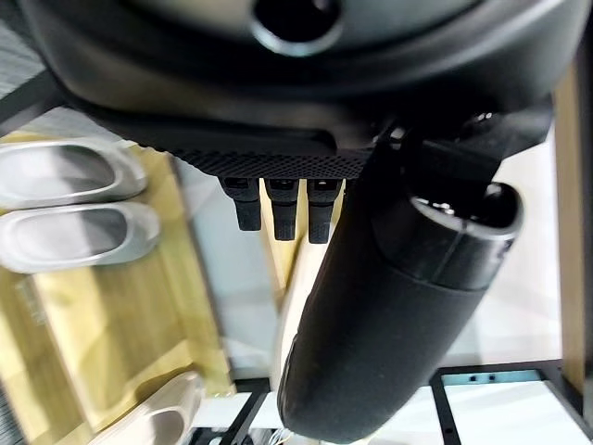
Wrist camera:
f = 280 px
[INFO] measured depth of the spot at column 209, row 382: 634 mm.
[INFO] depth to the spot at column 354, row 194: 62 mm.
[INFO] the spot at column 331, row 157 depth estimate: 72 mm.
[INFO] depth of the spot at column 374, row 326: 61 mm.
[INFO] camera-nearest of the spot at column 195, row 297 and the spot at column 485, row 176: The spot at column 485, row 176.
